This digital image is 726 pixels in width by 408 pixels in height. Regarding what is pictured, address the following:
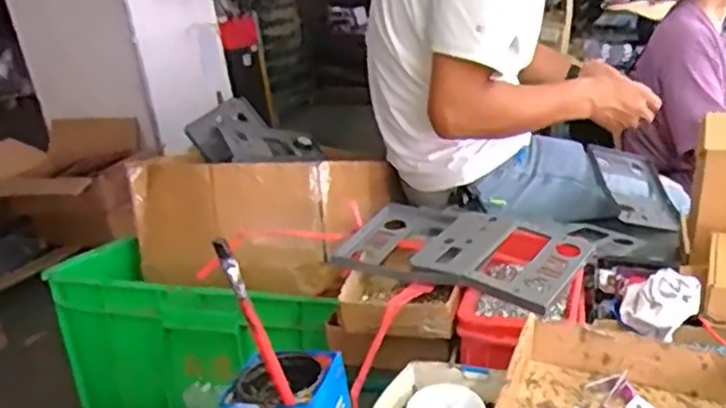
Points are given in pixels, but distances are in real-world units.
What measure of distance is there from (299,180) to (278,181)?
0.104 ft

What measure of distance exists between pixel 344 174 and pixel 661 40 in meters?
0.973

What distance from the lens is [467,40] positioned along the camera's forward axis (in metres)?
1.010

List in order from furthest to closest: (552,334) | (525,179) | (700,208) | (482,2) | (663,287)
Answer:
(525,179) > (482,2) > (700,208) > (663,287) > (552,334)

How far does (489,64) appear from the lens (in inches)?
41.02

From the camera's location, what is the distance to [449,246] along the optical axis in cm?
86.7

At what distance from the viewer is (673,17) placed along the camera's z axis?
167.6cm

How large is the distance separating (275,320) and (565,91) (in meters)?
0.580

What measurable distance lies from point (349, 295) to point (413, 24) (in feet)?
1.560

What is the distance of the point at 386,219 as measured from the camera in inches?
39.20

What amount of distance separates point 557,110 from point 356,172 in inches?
14.49

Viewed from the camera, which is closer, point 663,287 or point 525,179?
point 663,287

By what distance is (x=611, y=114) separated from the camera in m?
1.132

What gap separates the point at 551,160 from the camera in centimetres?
124.3

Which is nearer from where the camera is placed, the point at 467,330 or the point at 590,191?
the point at 467,330

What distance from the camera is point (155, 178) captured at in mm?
1219

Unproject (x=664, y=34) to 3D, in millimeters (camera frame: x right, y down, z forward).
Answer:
(756, -428, 1695)

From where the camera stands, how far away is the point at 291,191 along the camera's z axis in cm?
115.9

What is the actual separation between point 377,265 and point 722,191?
0.492 meters

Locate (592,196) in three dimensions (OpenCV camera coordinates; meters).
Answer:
(0.428, -0.017, 1.251)

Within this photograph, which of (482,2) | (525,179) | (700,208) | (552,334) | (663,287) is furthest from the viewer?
(525,179)

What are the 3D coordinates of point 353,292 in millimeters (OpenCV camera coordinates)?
(-9, 110, 867)

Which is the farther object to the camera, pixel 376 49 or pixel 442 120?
pixel 376 49
